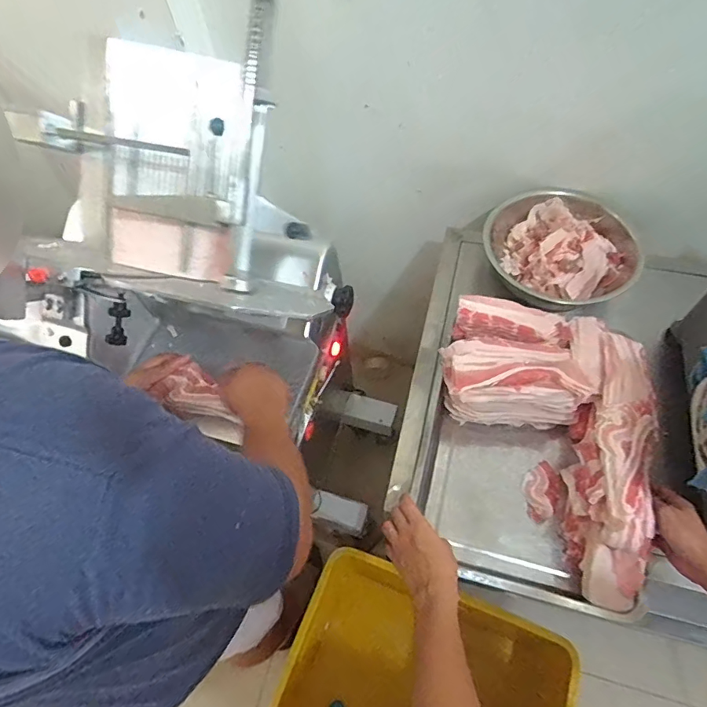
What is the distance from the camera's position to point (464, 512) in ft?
2.50

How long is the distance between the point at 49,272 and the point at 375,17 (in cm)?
70.5

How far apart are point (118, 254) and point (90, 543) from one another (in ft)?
2.12

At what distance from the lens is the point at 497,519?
753 mm

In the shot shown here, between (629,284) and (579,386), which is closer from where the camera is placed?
(579,386)

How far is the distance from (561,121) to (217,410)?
3.242 feet

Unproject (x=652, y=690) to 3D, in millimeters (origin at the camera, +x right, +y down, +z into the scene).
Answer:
(747, 841, 1189)

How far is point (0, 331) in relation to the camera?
0.82 meters

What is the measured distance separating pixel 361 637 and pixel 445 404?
25.63 inches

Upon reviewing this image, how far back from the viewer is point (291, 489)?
470 mm

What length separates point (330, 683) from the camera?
1.06 meters

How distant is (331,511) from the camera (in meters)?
1.33

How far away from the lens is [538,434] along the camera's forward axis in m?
0.82

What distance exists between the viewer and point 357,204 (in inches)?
47.85

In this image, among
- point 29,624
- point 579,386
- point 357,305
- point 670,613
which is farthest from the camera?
point 357,305

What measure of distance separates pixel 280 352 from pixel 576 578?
62.5 centimetres

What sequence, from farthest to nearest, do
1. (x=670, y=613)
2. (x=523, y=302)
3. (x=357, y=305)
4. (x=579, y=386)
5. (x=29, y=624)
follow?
(x=357, y=305) → (x=670, y=613) → (x=523, y=302) → (x=579, y=386) → (x=29, y=624)

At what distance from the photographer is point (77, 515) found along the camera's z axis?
275mm

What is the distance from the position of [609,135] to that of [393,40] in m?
0.48

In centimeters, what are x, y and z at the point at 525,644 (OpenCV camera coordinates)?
(36.8, 62.1, 101.6)

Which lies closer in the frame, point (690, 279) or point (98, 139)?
point (98, 139)

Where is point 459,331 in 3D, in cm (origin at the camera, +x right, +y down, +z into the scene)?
(18.8, -3.8, 84.0)

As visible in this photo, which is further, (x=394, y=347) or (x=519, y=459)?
(x=394, y=347)
